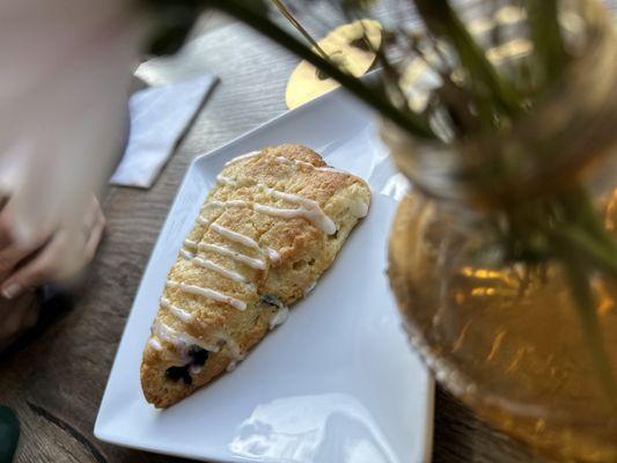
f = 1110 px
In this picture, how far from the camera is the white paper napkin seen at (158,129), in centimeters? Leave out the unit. 75
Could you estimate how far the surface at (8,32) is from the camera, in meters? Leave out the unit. 0.32
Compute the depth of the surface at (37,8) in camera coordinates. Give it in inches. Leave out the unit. 13
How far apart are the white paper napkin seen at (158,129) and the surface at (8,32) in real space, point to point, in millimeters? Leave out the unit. 427
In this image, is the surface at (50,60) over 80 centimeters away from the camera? no
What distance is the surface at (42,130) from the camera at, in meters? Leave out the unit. 0.33
